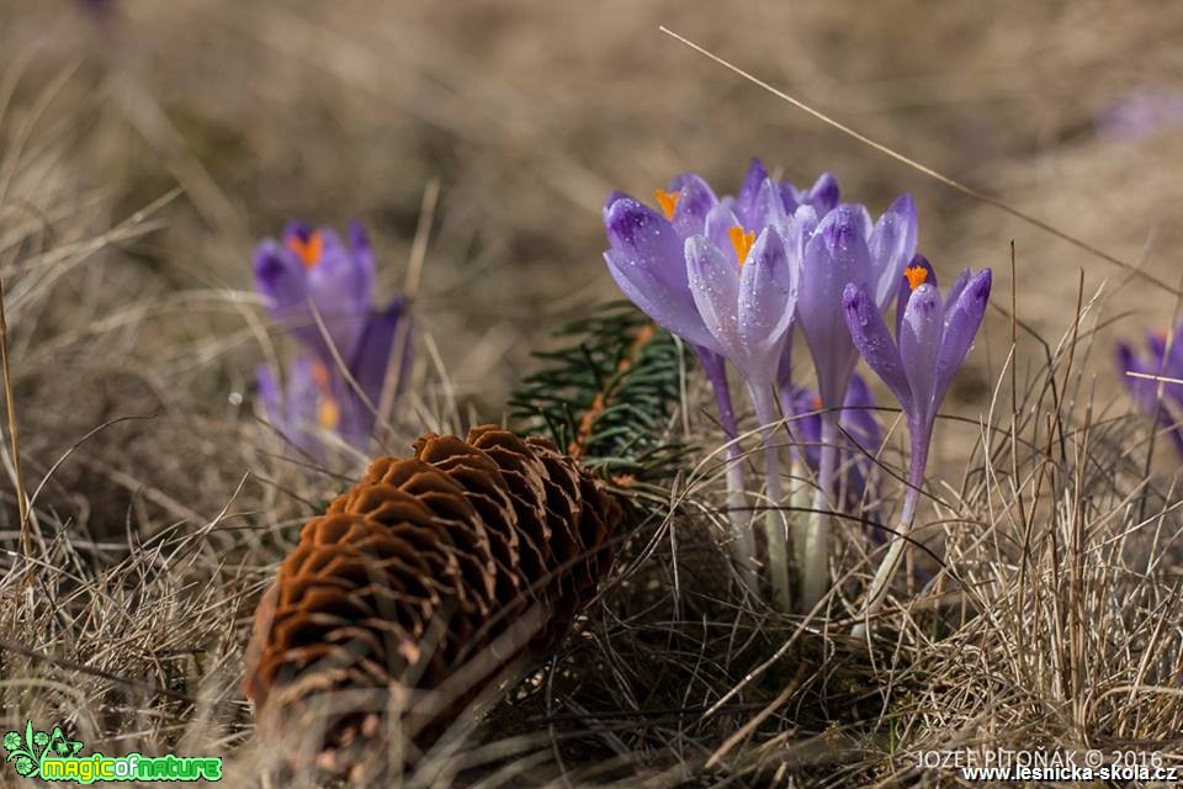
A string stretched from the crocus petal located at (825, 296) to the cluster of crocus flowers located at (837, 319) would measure 0.8 centimeters.
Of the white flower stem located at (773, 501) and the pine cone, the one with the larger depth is the white flower stem.
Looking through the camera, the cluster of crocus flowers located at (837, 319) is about 44.6 centimeters away.
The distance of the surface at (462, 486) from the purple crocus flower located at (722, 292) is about 7.5 centimeters.
